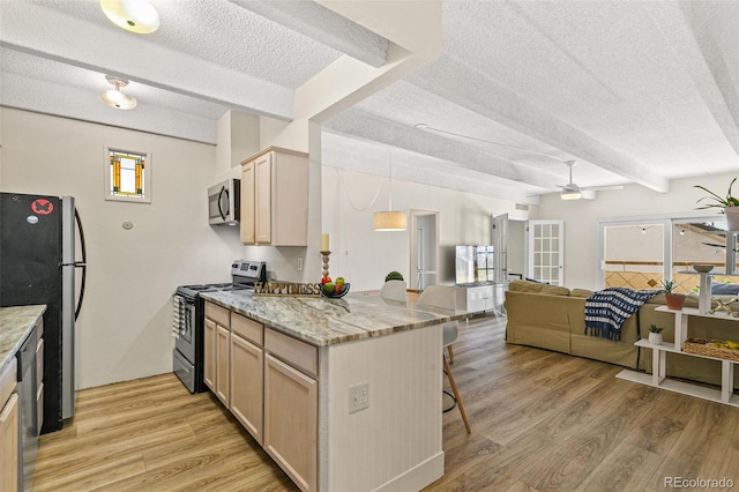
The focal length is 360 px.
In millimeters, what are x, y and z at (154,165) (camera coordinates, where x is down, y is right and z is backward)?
(-804, -2159, -3607)

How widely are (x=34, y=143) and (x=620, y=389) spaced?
18.2 feet

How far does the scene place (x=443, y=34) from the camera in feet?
7.40

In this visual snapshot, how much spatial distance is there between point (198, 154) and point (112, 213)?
1.01 meters

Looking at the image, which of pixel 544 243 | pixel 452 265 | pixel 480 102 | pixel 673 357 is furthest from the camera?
pixel 544 243

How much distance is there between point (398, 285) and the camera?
135 inches

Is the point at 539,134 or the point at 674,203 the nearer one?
the point at 539,134

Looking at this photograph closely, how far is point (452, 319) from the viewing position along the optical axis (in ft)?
6.86

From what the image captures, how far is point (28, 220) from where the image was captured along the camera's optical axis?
2428 millimetres

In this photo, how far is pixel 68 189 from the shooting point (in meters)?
3.18

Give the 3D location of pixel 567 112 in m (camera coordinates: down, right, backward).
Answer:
(-1.34, 1.98, -3.60)

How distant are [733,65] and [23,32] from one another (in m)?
4.65

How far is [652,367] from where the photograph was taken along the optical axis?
349 centimetres

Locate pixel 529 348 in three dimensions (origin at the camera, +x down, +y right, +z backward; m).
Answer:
(1.30, 2.04, -4.59)

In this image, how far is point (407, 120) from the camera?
3.92 meters

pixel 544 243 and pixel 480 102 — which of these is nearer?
pixel 480 102

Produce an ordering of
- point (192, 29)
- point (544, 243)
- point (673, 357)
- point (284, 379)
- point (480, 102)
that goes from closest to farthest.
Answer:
point (284, 379) → point (192, 29) → point (480, 102) → point (673, 357) → point (544, 243)

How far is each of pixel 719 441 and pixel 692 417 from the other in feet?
1.18

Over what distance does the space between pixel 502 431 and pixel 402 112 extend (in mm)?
2978

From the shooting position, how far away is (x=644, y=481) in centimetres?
201

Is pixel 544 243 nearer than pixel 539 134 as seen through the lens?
No

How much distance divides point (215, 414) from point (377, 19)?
114 inches

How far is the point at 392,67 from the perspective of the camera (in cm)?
210
